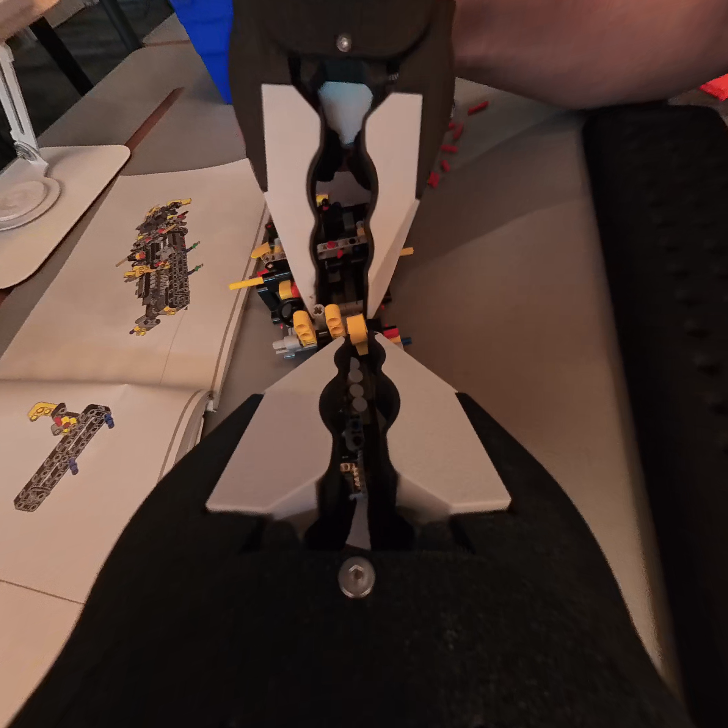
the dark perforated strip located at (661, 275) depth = 18.9 centimetres
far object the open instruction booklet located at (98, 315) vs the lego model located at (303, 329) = the open instruction booklet
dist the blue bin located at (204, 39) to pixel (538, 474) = 51.7 centimetres
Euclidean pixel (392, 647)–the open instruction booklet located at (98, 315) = 31.5 centimetres
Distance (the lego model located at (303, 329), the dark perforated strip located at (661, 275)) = 22.1 centimetres
